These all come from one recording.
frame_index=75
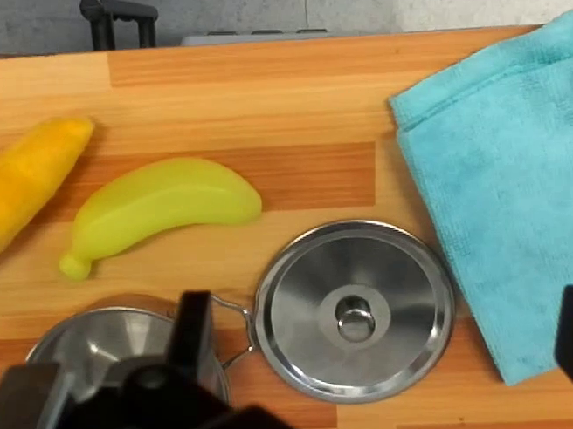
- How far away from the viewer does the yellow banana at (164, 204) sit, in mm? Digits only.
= 281
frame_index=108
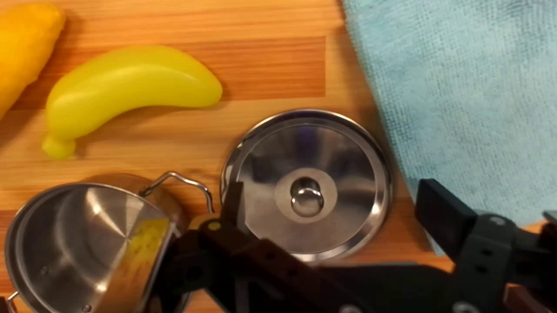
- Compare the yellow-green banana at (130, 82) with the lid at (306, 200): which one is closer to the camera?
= yellow-green banana
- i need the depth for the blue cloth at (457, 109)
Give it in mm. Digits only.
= 155
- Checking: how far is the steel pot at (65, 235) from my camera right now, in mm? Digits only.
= 195
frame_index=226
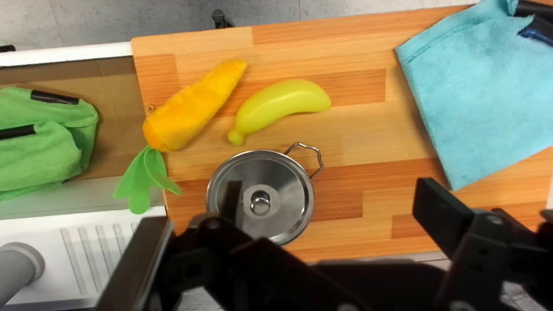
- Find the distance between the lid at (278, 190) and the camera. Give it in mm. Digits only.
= 301
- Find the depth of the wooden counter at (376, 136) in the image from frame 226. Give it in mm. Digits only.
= 306
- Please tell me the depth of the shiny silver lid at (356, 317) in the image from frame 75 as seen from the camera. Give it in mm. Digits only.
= 313
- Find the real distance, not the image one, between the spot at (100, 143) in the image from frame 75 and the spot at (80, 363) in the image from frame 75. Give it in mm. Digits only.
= 112
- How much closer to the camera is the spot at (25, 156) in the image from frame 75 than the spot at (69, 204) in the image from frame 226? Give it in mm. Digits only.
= 80
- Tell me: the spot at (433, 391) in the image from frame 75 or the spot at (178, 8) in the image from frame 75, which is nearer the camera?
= spot at (433, 391) in the image from frame 75
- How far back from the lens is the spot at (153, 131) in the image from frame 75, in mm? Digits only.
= 296
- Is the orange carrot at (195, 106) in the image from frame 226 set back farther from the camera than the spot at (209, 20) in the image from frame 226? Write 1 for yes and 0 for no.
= 0
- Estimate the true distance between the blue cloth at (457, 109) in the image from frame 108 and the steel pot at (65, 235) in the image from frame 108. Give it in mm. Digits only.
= 231
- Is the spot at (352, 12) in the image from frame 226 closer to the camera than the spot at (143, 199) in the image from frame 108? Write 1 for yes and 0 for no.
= 0
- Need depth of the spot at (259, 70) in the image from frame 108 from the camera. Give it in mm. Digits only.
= 169
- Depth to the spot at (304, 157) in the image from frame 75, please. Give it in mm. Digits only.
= 298
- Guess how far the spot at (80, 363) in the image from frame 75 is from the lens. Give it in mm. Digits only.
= 321
